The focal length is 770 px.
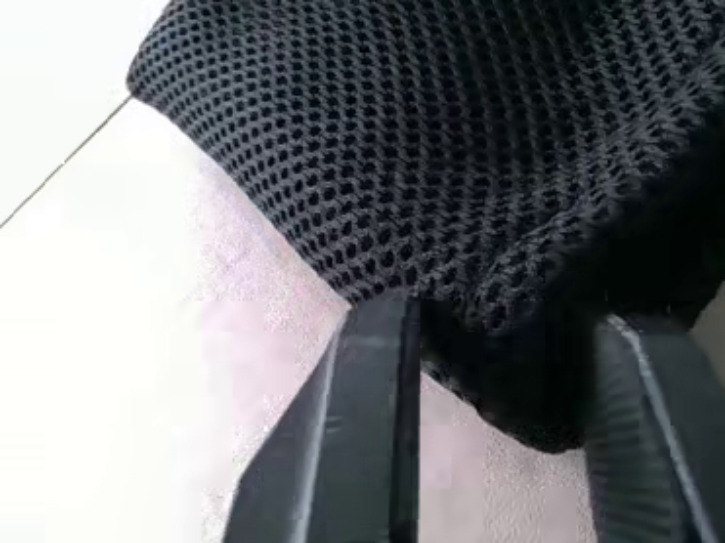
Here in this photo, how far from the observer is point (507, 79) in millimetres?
136

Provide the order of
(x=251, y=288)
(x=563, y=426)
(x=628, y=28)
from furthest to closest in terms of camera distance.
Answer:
(x=251, y=288) → (x=628, y=28) → (x=563, y=426)

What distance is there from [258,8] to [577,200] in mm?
101

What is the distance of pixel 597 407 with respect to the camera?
0.083 meters

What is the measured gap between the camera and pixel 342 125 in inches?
5.62

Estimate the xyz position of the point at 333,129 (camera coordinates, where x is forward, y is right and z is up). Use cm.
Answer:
(14.6, -0.5, 2.7)

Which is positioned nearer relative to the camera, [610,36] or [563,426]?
[563,426]

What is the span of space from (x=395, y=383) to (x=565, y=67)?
0.083 metres

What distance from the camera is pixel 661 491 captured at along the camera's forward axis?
0.062m

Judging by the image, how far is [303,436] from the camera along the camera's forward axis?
0.224 feet

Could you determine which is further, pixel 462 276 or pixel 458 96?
pixel 458 96

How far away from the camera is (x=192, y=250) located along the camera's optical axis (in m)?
0.192

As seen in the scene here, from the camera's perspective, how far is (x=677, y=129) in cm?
10.1

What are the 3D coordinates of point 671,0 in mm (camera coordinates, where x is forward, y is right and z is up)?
(126, 52, 46)

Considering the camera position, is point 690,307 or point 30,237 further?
point 30,237

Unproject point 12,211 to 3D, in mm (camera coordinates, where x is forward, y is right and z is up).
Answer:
(238, -105, 18)

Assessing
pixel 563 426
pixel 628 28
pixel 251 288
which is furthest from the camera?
pixel 251 288

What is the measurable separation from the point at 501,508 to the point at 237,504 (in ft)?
0.201

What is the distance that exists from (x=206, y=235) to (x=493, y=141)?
90 millimetres

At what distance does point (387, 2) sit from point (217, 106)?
0.144 ft

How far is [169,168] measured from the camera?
0.215 metres

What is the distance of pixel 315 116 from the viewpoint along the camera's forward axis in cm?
15.0
